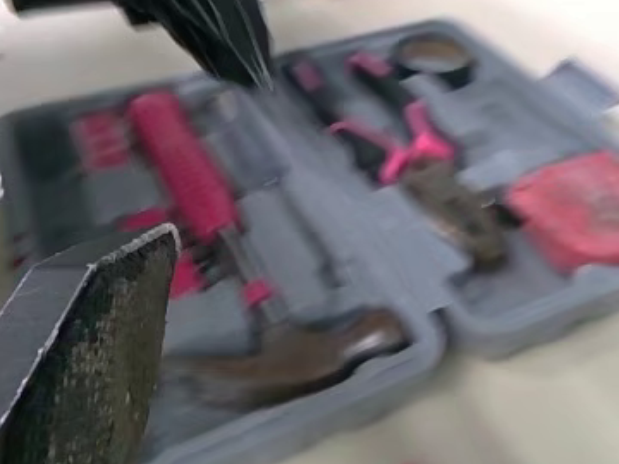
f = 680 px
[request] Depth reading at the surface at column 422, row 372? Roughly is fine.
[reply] 21 centimeters
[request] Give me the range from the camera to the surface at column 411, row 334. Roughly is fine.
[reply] 22 centimeters
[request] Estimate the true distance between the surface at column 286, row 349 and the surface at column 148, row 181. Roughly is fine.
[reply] 10 centimeters
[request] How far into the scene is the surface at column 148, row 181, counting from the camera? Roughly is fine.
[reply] 28 centimeters
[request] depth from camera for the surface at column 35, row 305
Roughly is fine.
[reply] 7 centimeters
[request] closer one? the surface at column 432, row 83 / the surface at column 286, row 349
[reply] the surface at column 286, row 349
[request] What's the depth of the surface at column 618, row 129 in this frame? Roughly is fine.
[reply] 31 centimeters
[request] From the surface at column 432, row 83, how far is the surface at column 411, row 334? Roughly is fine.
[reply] 15 centimeters
